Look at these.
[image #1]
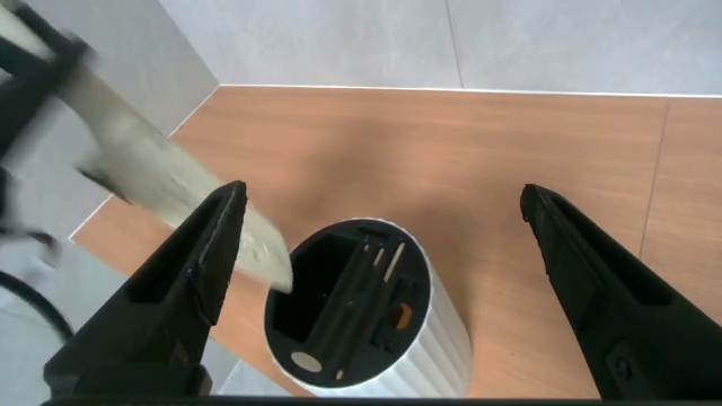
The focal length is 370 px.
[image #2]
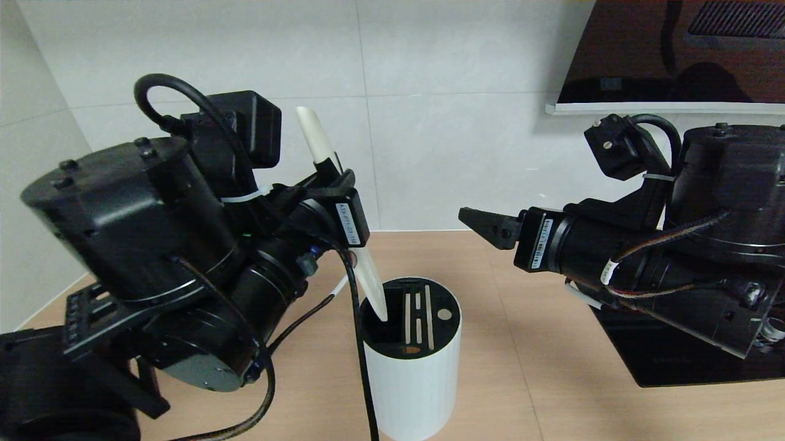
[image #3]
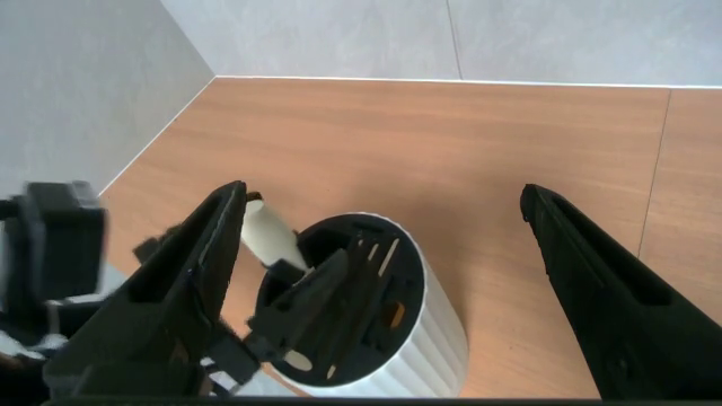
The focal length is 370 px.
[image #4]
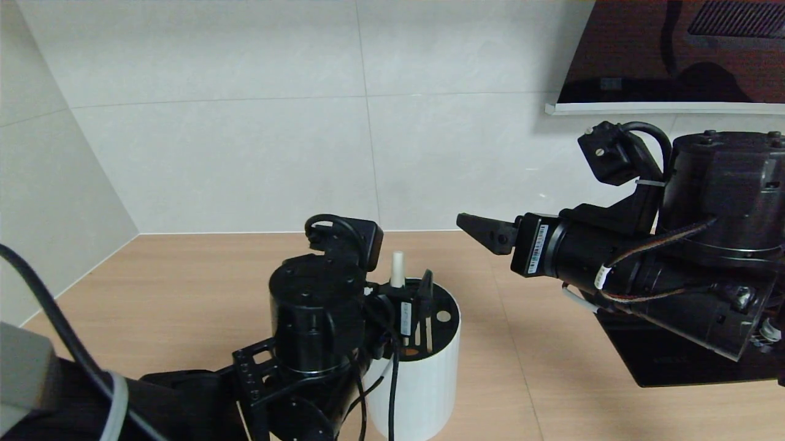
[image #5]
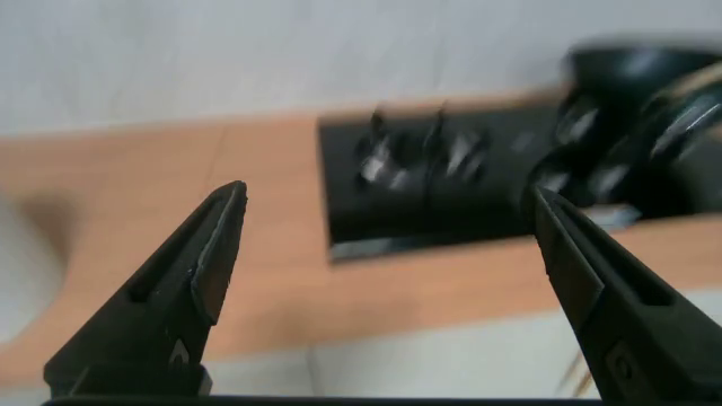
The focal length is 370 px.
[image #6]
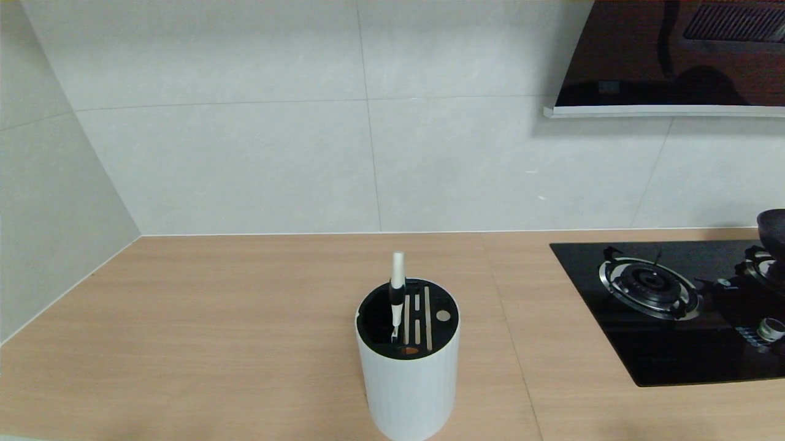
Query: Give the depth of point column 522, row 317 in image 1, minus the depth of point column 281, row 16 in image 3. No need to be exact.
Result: -351mm
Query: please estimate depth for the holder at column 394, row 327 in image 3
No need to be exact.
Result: 271mm
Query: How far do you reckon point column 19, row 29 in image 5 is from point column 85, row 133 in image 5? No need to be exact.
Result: 204mm
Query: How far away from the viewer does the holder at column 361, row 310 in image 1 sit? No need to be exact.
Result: 297mm
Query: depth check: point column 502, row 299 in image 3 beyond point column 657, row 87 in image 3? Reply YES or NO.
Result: NO
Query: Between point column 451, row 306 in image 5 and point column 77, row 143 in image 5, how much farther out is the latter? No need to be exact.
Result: 327mm
